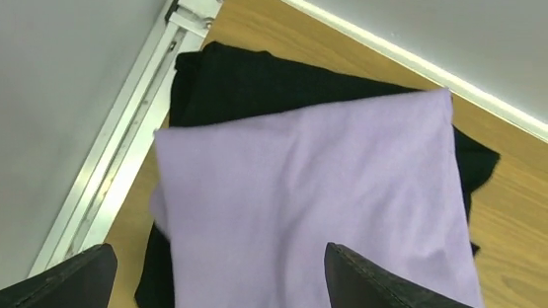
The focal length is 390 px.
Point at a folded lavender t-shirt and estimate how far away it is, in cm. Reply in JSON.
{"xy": [311, 253], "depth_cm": 29.6}
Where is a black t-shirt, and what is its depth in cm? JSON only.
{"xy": [242, 80], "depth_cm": 32.1}
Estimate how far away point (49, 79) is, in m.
0.232
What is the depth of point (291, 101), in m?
0.324
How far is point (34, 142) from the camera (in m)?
0.248
